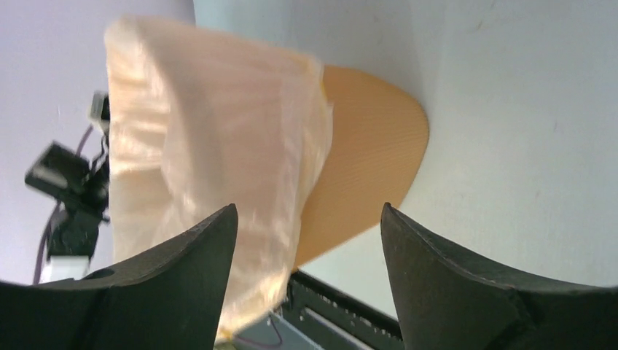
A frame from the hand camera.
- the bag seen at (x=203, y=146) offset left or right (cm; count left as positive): 6.6
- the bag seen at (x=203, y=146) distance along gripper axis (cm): 5.8
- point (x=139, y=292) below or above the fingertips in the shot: below
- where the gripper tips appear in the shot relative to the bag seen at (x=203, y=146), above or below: below
